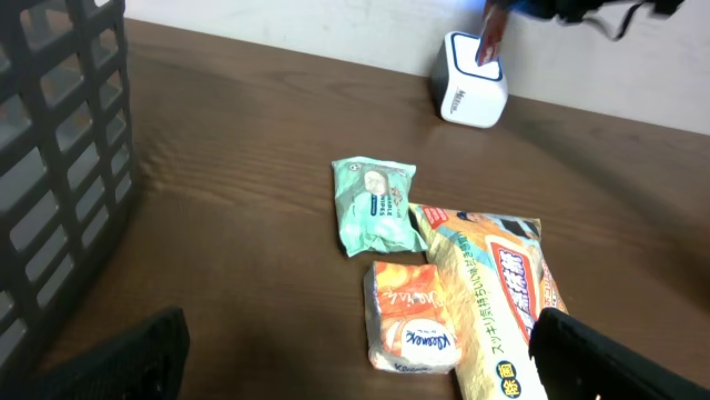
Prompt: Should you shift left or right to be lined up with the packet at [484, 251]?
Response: Right

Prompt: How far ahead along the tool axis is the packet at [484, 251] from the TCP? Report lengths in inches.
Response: Approx. 5.8 inches

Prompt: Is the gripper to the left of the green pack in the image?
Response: Yes

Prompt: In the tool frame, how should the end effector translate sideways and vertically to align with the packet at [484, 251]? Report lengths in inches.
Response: Right: 3.6 inches, down: 2.9 inches

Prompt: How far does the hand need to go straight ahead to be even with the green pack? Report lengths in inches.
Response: Approx. 8.7 inches

